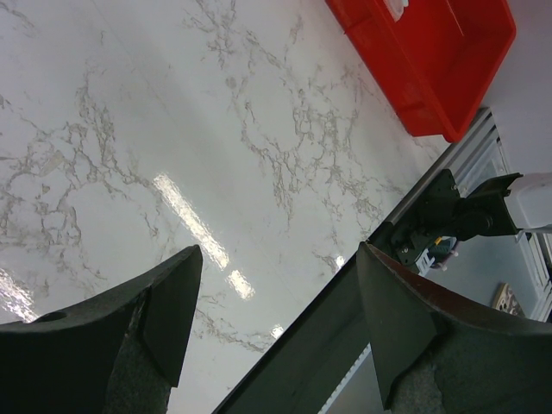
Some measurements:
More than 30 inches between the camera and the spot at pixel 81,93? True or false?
False
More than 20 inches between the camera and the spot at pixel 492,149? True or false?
True
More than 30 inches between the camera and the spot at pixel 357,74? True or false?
False
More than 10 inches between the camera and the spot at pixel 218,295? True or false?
True
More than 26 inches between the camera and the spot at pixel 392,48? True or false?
False
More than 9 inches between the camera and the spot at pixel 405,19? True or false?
True
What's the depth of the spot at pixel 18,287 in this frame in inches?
Its depth is about 10.8 inches.
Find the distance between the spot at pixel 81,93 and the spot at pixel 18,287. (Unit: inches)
About 6.8 inches apart.
